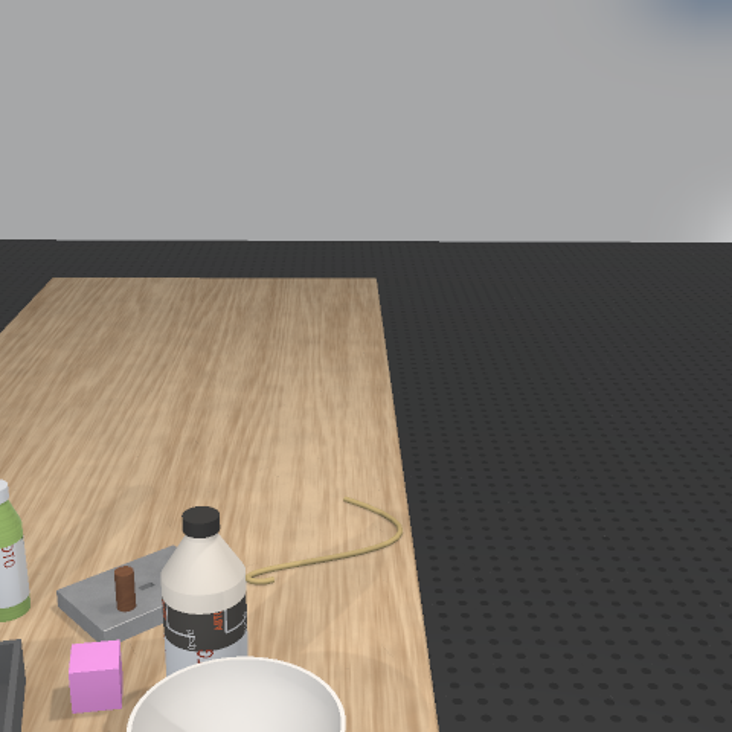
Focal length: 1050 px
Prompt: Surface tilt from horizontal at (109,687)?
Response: ~90 degrees.

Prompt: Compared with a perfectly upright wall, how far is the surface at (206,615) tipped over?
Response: ~0 degrees.

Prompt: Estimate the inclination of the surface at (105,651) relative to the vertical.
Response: ~90 degrees.

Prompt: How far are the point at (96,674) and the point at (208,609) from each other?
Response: ~5 inches.

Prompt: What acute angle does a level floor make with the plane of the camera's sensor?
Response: ~70 degrees.

